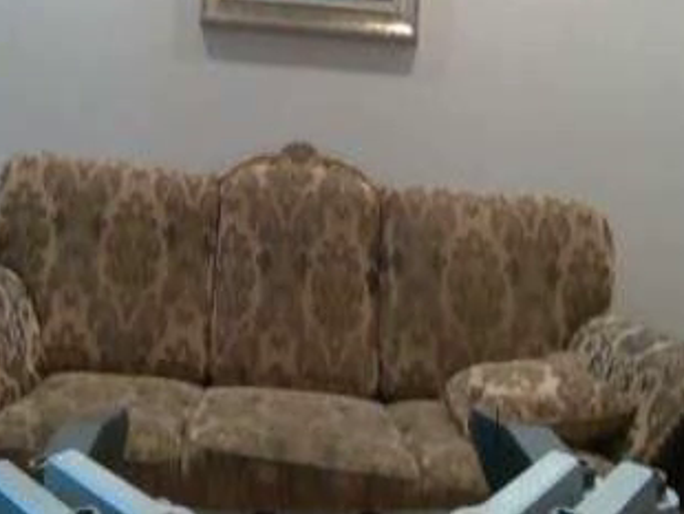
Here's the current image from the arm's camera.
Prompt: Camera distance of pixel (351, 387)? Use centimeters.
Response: About 229.2 cm

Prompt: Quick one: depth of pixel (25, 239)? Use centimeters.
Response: About 221.0 cm

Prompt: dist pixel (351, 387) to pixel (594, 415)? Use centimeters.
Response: About 71.9 cm

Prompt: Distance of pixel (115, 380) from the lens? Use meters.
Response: About 2.092 m

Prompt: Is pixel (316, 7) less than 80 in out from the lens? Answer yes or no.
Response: No

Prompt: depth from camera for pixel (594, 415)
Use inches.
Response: About 74.9 in

